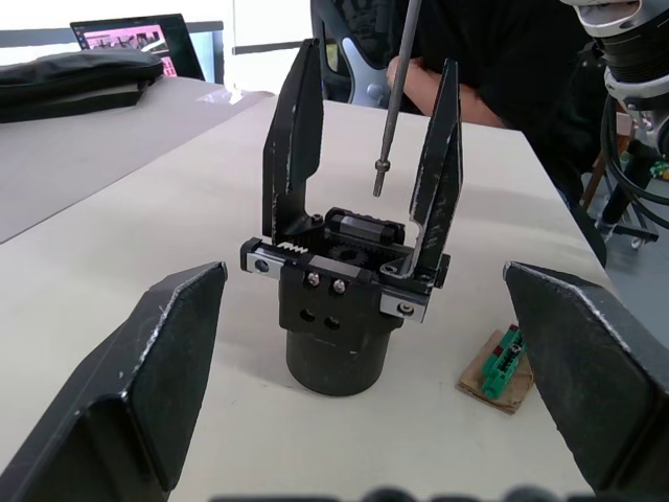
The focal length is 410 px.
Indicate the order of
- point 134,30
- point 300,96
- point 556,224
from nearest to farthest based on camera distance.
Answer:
point 300,96 < point 556,224 < point 134,30

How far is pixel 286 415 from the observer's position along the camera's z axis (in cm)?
16.9

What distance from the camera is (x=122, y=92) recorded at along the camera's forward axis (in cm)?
50.7

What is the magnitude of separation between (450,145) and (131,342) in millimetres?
104

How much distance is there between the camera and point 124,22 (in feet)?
2.770

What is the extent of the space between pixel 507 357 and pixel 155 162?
1.132ft

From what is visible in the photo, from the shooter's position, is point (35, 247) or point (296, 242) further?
point (35, 247)

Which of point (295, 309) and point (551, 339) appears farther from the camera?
point (295, 309)

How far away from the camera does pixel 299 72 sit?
0.134m

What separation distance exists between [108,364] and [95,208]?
0.283 metres

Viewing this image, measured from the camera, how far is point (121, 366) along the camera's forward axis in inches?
2.37

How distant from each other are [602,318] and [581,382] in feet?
0.041

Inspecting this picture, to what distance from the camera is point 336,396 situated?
0.180 m

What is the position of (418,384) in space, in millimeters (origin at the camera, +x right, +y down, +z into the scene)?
(41, 64, 187)

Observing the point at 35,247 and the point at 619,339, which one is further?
the point at 35,247

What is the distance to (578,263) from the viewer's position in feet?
0.976

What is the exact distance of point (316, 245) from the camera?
0.586 ft

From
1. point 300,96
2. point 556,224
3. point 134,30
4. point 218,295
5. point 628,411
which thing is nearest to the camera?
point 628,411

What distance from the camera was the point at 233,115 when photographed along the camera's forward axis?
535 mm

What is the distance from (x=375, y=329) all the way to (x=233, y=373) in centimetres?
7.3

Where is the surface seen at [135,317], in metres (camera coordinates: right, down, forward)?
(-0.034, 0.012, 0.069)

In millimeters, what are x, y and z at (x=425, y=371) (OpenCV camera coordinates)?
(46, 60, 194)

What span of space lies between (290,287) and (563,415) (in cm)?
10.0
